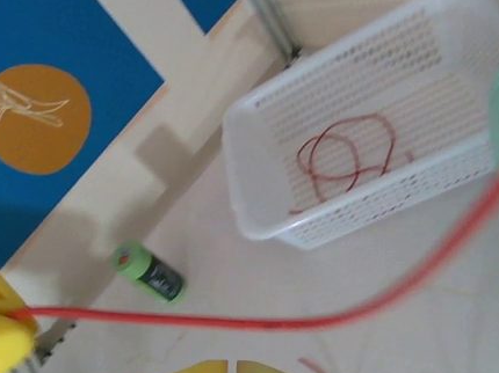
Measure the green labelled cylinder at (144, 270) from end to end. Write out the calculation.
True size ≈ 11.1 cm
Opposite edges: (117, 249), (179, 297)
Size in the image = √((179 - 117)² + (297 - 249)²) = 78 px
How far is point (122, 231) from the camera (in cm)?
82.0
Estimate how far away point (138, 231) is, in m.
0.808
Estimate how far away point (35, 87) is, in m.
0.651
